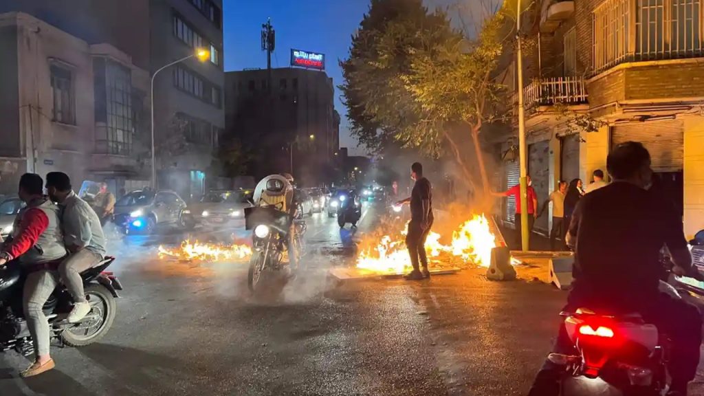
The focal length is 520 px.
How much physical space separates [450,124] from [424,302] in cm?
1070

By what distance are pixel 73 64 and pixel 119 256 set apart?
1694 cm

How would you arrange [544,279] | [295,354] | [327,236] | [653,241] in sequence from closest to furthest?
[653,241] < [295,354] < [544,279] < [327,236]

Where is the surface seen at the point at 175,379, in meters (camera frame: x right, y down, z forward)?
(-1.53, 1.58, 4.50)

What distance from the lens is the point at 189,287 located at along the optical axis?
8.36m

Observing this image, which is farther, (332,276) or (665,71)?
(665,71)

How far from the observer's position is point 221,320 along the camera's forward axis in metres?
6.32

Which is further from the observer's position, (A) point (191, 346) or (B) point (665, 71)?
(B) point (665, 71)

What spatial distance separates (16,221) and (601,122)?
1297 centimetres

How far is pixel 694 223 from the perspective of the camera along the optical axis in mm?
12359

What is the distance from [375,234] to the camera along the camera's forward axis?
1464 cm

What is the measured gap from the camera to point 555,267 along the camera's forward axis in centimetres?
817

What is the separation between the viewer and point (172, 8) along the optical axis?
119 feet

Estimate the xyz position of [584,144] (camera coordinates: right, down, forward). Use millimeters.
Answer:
(6332, -1450, 14102)

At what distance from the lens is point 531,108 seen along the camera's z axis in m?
13.9

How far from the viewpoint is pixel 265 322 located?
244 inches

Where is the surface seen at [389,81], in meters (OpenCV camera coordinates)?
(1.12, -3.48, 15.49)

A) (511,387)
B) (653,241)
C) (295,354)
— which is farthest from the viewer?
(295,354)

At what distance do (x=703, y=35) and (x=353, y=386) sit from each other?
36.9 ft

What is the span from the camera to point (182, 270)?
10023 mm

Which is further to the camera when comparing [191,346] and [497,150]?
[497,150]

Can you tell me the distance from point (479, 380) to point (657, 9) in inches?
421

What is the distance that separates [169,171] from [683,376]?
35.8 metres
